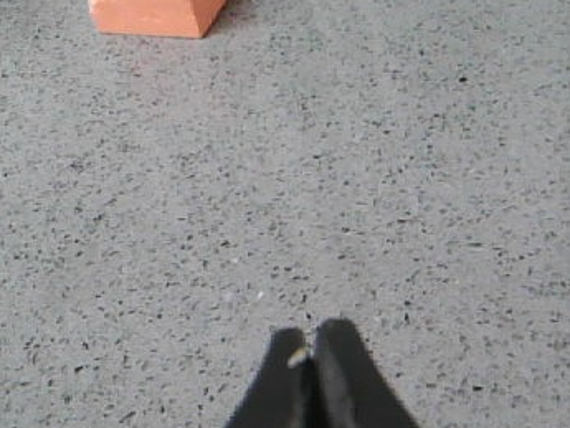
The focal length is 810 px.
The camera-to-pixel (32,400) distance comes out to 10.8 in.
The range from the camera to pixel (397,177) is 12.2 in.
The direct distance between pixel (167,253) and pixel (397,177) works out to 3.6 in.
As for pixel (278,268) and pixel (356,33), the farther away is pixel (356,33).
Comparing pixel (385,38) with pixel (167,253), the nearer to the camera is pixel (167,253).
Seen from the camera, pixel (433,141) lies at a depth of 12.6 in.
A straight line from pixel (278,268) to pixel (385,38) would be 5.4 in long.
